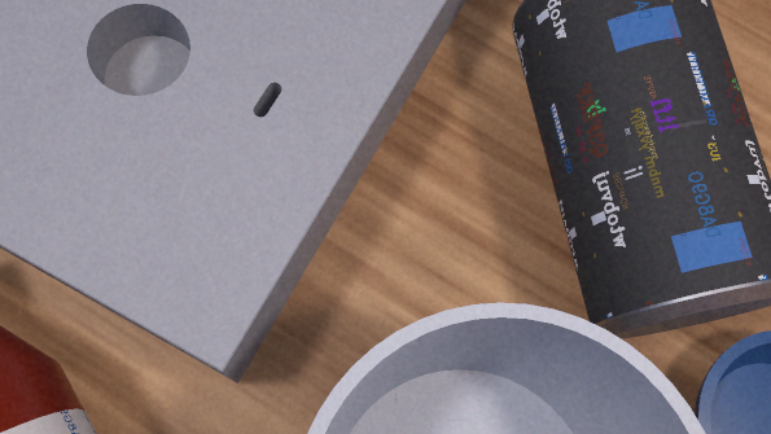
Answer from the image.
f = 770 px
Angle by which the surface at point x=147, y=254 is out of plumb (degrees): 90
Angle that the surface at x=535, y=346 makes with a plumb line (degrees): 4
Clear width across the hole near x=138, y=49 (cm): 3
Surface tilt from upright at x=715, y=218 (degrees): 84
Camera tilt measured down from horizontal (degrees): 72
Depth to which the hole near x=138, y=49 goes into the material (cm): 2
